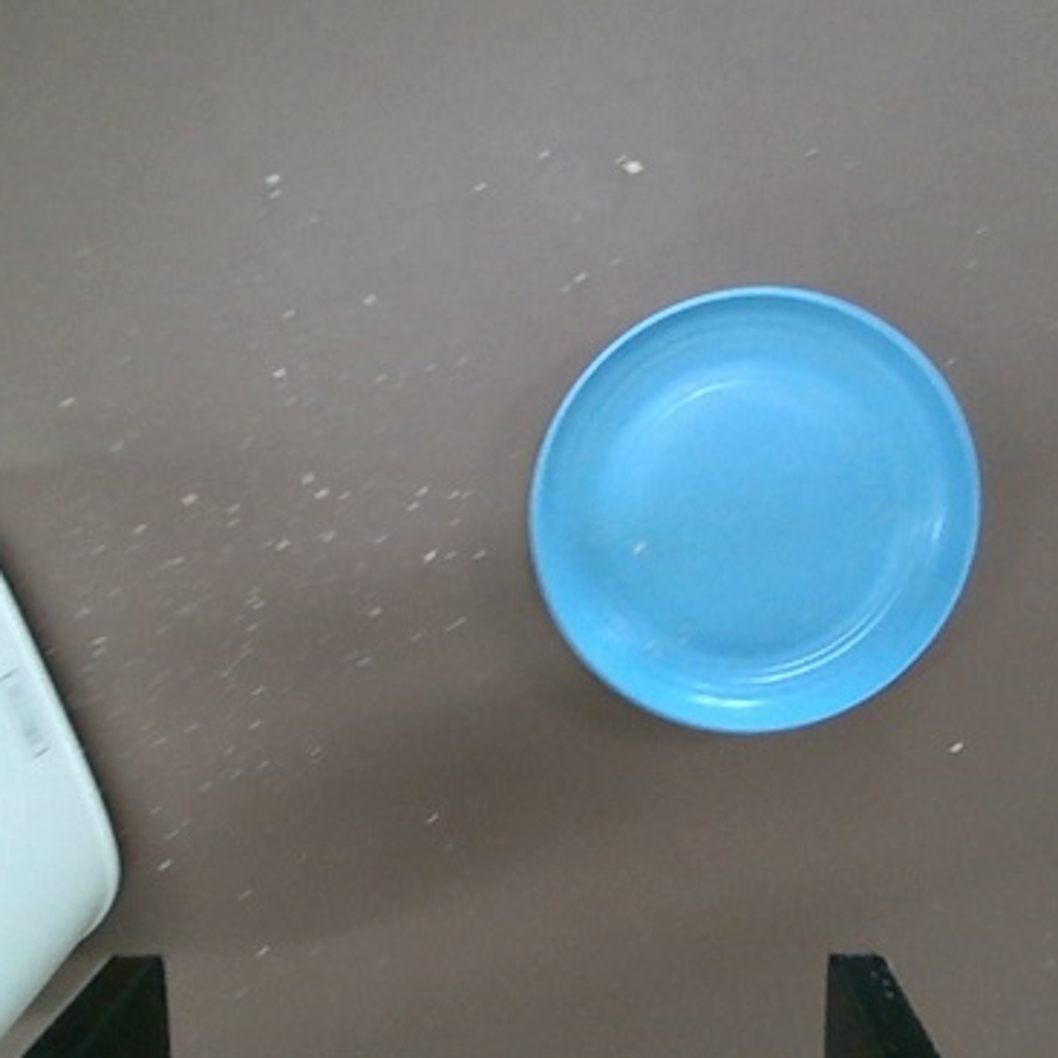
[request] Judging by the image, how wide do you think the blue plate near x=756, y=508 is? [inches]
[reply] about 7.9 in
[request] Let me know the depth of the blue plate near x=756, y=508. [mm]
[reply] about 508 mm
